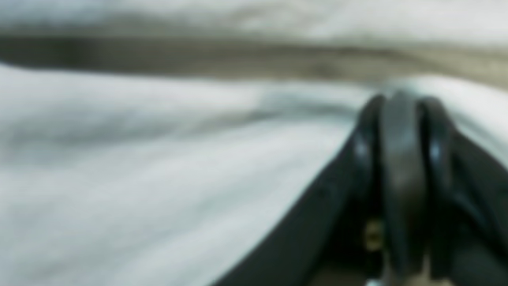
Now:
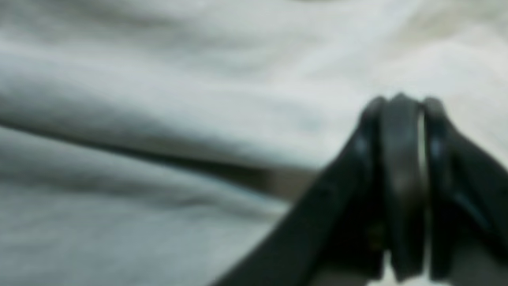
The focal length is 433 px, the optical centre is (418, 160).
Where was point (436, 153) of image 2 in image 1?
on the gripper
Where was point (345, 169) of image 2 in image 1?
on the gripper
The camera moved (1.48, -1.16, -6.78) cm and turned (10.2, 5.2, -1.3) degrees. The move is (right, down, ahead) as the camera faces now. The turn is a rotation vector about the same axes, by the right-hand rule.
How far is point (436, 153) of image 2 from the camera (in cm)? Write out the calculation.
In image 1: it moves with the camera, so can't triangulate
Depth ≈ 9.3 cm
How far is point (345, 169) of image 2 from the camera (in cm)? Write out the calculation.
In image 1: it moves with the camera, so can't triangulate
Depth ≈ 9.0 cm
